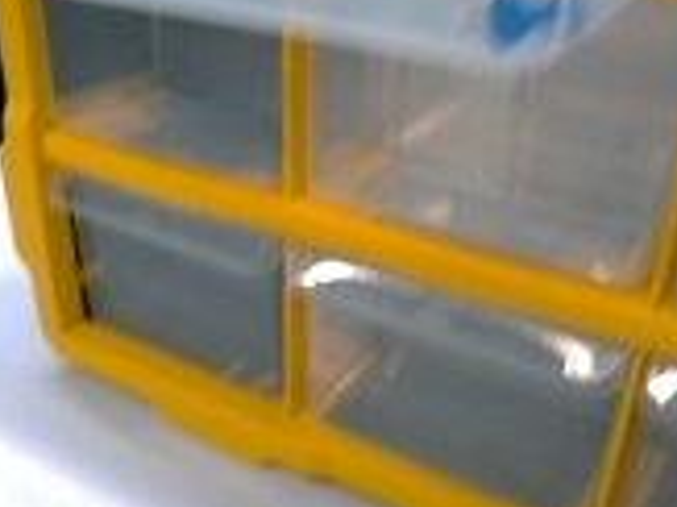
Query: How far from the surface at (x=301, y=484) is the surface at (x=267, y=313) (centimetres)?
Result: Approximately 7.1 centimetres
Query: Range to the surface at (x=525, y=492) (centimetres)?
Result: Approximately 31.1 centimetres
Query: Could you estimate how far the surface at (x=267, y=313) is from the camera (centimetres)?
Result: Approximately 34.3 centimetres
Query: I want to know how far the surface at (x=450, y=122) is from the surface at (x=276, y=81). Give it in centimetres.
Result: Approximately 6.1 centimetres
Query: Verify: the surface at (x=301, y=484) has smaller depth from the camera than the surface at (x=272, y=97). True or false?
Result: False
